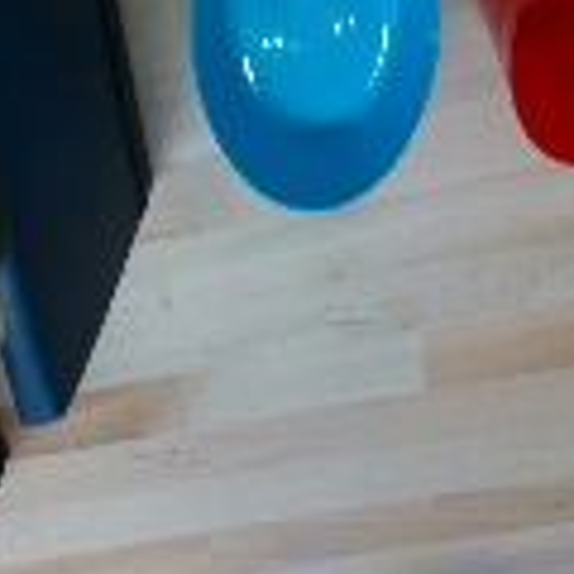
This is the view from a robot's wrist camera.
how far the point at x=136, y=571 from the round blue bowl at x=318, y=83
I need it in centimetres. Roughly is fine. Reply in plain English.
31 centimetres
